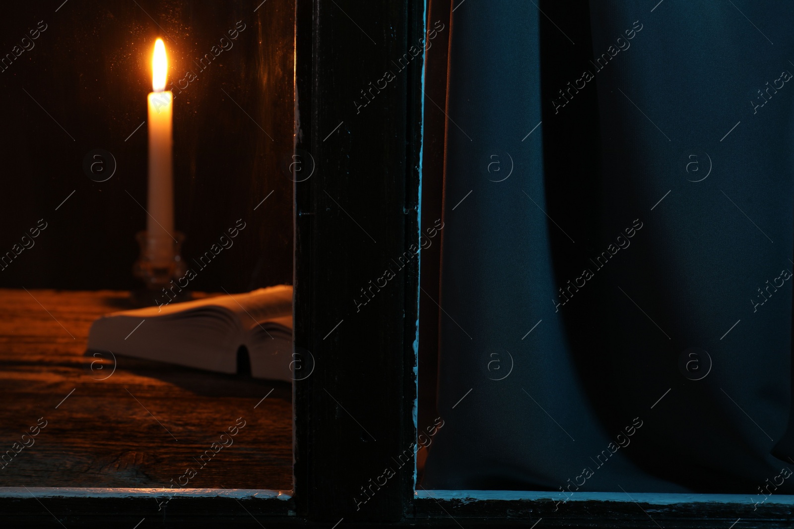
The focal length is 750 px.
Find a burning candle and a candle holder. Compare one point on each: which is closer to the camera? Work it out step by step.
Burning candle: at (161, 164), depth ≈ 60.7 cm
Candle holder: at (159, 272), depth ≈ 68.0 cm
Depths: 60.7 < 68.0
Closer: burning candle
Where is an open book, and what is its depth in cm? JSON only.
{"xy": [207, 332], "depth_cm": 61.8}
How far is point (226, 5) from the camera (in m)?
0.541
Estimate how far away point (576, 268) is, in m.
0.504
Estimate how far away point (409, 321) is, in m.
0.445
